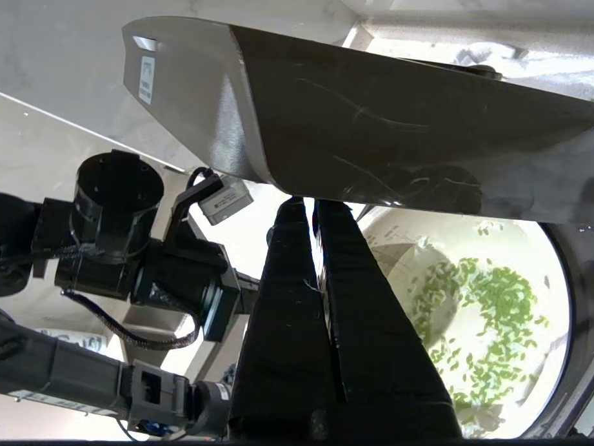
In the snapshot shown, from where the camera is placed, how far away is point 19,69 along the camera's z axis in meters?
0.60

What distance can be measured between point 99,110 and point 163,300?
451mm

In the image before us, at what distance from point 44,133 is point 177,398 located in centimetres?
91.2

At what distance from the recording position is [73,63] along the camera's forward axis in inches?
24.89

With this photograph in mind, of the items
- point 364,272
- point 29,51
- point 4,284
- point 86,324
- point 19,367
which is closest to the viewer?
point 364,272

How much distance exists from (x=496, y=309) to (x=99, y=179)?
36.8 centimetres

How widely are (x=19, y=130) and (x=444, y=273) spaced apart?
1190 millimetres

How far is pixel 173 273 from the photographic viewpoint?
36.0 centimetres

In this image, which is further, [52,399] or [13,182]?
[13,182]

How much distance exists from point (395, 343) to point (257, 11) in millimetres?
764

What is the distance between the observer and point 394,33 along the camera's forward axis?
0.76m

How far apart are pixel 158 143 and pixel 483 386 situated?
24.19 inches

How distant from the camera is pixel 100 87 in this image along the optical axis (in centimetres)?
66.0

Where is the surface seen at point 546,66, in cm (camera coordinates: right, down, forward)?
(29.7, -18.6, 50.3)

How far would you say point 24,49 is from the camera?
598mm

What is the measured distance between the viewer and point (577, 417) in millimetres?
266

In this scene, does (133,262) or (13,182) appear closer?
(133,262)

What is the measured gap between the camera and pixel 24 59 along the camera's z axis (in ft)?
1.98

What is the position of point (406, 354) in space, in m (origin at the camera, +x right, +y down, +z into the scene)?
(0.020, 0.025, 0.078)

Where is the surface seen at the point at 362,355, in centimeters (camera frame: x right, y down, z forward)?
(1.2, 2.5, 7.8)

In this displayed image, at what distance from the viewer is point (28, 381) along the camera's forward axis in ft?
1.50

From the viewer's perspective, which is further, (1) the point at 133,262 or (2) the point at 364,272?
(1) the point at 133,262

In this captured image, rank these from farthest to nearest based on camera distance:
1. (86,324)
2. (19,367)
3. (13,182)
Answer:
1. (86,324)
2. (13,182)
3. (19,367)
